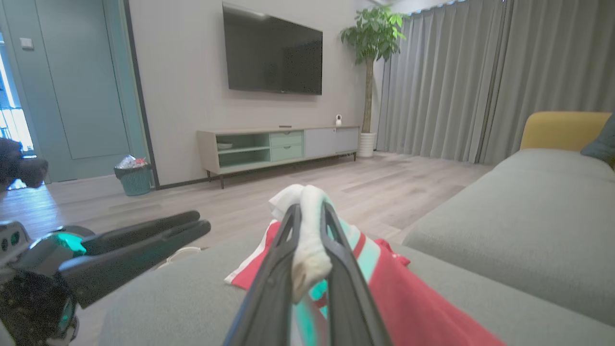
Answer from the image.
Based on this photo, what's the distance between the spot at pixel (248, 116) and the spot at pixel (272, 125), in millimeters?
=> About 317 millimeters
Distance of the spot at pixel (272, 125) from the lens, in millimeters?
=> About 2740 millimeters
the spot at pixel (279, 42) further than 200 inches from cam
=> No
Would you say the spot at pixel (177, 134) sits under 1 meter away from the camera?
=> No
